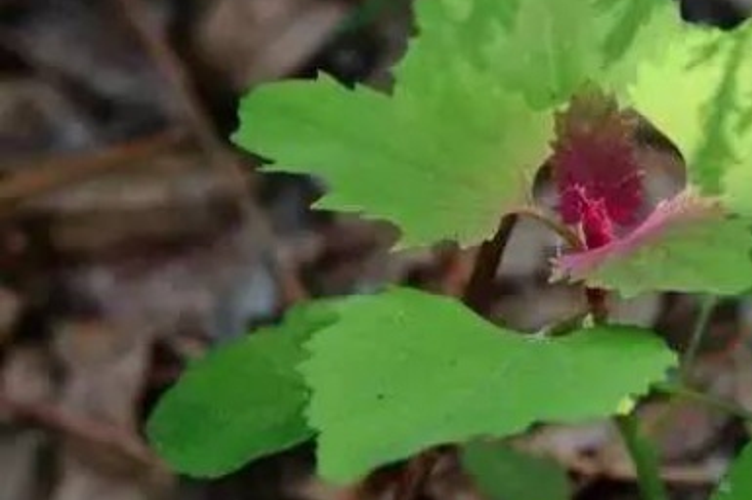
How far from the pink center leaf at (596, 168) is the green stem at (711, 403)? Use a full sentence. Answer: The segment joining the green stem at (711, 403) and the pink center leaf at (596, 168) has a length of 37 mm.
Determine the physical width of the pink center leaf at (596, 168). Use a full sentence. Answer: The pink center leaf at (596, 168) has a width of 11 mm.
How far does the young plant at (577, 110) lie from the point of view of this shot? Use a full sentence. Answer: The camera's distance to the young plant at (577, 110) comes out to 398 mm.
